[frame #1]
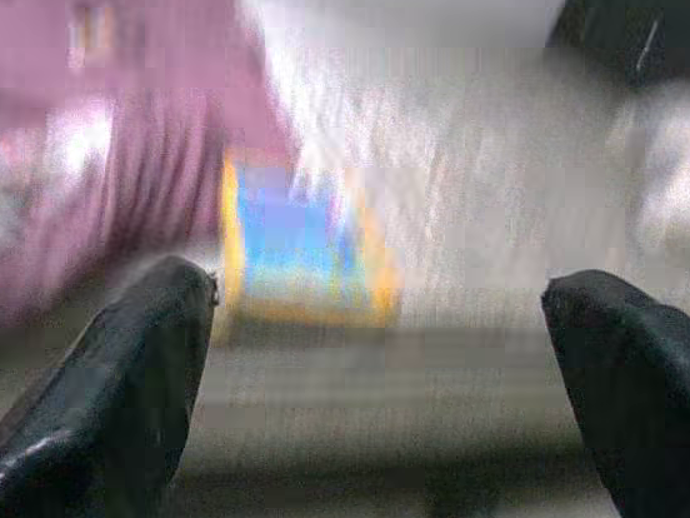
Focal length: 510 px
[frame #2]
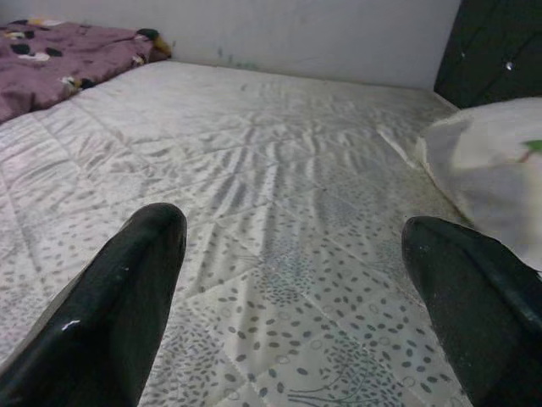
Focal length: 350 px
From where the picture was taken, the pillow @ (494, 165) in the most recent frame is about 0.465 m away.
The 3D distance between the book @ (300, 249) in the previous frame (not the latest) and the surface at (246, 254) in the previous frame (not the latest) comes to 0.052 m.
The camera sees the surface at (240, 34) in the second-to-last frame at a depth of 0.812 m.
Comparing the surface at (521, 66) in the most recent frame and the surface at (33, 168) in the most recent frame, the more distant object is the surface at (521, 66) in the most recent frame.
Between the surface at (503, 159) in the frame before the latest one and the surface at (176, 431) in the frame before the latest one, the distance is 0.787 m.
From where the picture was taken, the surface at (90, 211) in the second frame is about 0.433 m away.
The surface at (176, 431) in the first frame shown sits 0.082 m from the camera.
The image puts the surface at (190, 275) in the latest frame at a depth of 0.354 m.
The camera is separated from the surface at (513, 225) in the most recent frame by 0.410 m.
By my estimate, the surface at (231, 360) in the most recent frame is 0.276 m from the camera.
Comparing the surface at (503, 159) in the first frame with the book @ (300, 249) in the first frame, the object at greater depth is the surface at (503, 159) in the first frame.
